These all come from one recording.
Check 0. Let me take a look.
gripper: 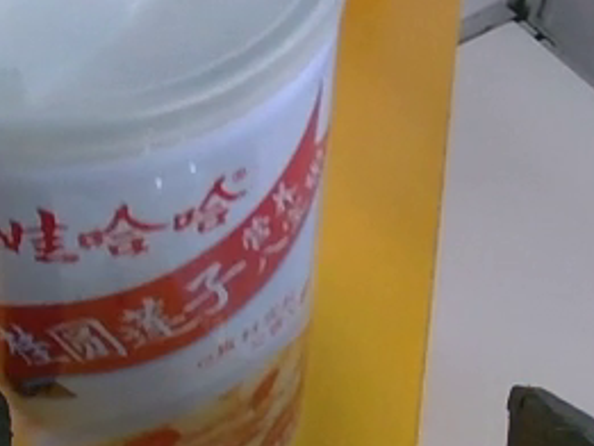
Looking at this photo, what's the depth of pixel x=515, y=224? Depth: 68.7 centimeters.
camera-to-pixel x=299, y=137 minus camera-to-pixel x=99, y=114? 2.0 centimeters farther.
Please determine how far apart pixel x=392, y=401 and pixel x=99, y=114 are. Estimated: 13.0 centimeters.
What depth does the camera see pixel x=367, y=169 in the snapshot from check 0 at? 24.7 centimeters or so.
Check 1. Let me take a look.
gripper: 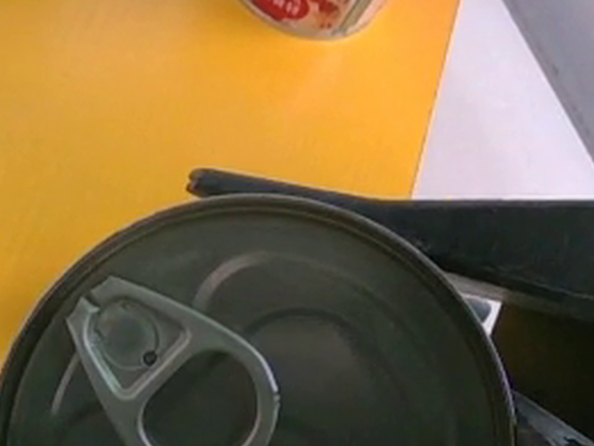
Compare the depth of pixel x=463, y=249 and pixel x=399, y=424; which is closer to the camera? Pretty sure it's pixel x=399, y=424.
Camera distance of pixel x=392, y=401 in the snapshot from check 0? Roughly 20.3 centimeters.
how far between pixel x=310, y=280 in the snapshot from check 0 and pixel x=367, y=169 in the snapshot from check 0 Approximately 9.9 centimeters.
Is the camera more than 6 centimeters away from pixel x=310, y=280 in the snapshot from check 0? yes
